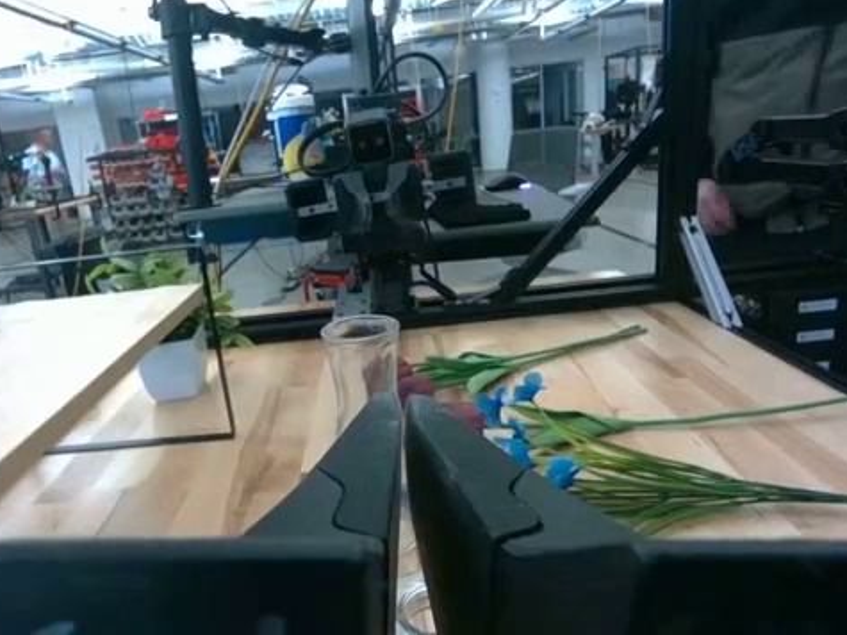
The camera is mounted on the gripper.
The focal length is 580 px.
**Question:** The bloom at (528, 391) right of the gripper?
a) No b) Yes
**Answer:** b)

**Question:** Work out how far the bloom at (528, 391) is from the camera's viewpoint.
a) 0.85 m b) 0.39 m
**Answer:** b)

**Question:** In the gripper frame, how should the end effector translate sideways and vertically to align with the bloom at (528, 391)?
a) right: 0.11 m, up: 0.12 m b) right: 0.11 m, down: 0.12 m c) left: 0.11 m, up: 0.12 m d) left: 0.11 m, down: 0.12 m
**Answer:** b)

